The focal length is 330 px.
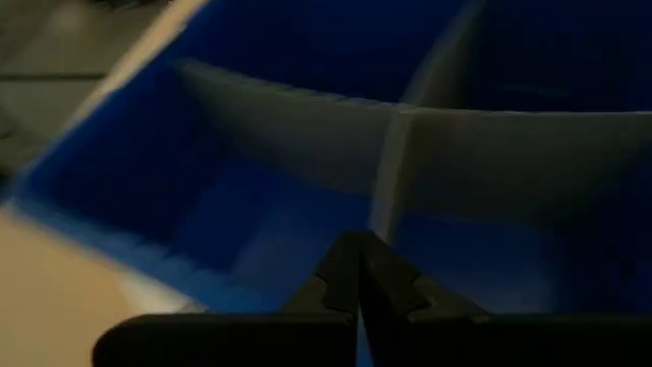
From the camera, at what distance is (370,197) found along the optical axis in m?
0.280

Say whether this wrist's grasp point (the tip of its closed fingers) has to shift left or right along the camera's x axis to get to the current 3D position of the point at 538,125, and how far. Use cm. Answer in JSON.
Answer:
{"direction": "right", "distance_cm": 10.4}

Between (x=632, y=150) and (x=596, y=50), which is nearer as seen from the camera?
(x=632, y=150)

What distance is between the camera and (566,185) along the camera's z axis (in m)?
0.205

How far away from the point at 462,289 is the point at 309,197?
5.61 inches

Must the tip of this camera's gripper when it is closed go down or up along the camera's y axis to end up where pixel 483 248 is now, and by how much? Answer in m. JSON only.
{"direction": "down", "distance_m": 0.027}

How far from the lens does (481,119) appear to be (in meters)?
0.182

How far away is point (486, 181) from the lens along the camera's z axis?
0.725 feet

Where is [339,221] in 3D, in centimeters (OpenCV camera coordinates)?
(0.9, 2.9, 27.6)

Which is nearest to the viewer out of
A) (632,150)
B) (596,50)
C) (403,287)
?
(403,287)

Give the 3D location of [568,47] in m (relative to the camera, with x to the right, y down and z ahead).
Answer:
(0.172, -0.099, 0.233)

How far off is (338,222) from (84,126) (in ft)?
0.650

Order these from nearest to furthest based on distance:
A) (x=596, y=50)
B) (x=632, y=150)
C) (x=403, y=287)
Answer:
(x=403, y=287) < (x=632, y=150) < (x=596, y=50)

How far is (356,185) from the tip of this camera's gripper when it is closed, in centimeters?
16.8

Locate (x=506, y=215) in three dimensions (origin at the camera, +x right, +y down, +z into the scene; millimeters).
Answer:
(132, 21, 243)

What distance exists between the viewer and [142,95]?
0.812 ft

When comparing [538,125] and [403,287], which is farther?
[538,125]

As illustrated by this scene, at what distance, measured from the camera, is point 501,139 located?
7.46 inches

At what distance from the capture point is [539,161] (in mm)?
196

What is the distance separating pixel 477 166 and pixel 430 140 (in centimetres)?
3.8

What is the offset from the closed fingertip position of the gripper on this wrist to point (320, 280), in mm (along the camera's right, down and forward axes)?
(-12, 1, -40)

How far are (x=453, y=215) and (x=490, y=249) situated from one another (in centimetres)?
3.5

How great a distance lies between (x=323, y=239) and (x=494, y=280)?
0.130m

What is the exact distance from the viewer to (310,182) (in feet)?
0.989

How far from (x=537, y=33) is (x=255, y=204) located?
0.258 metres

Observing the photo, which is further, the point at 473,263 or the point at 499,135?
the point at 473,263

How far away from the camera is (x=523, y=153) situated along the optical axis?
19.4cm
